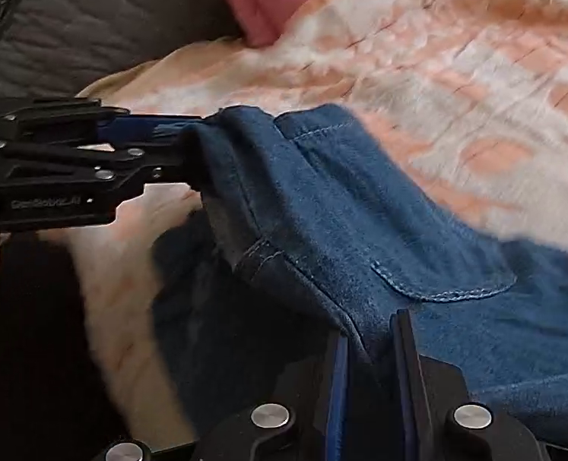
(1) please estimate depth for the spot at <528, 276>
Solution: That's 156 millimeters.
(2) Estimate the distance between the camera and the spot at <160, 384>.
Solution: The spot at <160, 384> sits about 235 millimeters away.
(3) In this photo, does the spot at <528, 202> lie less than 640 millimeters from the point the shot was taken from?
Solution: yep
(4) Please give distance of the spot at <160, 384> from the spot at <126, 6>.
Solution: ~509 millimeters
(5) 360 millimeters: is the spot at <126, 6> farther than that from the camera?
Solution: yep
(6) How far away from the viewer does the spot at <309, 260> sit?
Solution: Around 141 millimeters.
